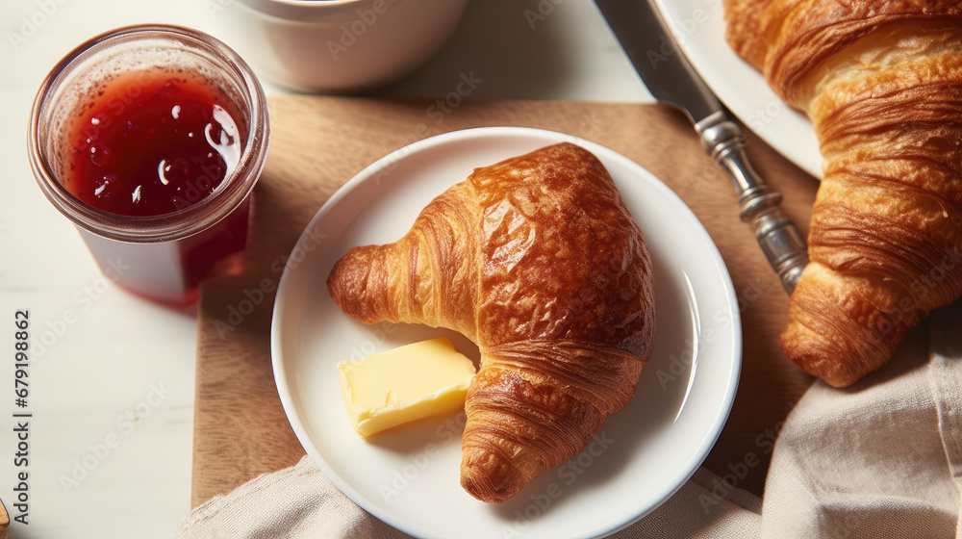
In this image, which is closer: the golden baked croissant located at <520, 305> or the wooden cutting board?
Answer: the golden baked croissant
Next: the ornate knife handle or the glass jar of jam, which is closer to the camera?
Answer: the glass jar of jam
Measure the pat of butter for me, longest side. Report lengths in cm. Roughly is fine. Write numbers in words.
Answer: four centimetres
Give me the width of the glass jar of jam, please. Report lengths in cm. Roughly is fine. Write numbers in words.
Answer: seven centimetres
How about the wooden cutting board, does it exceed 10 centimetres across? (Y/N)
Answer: Y
